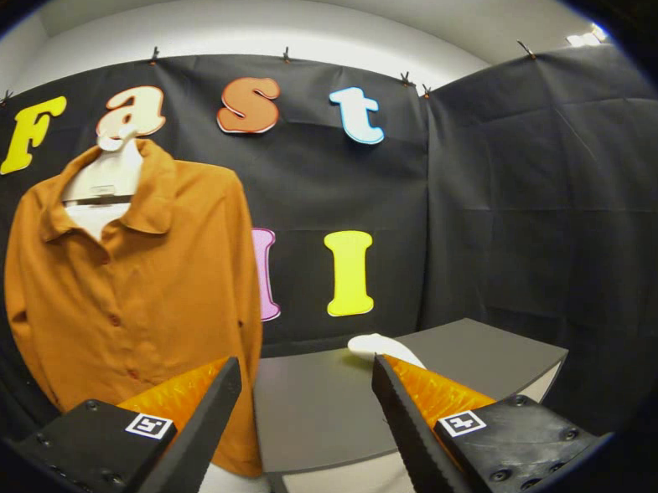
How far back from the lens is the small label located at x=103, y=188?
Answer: 284 millimetres
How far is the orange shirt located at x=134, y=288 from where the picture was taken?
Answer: 292 millimetres
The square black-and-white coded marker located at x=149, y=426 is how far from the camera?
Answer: 55 millimetres
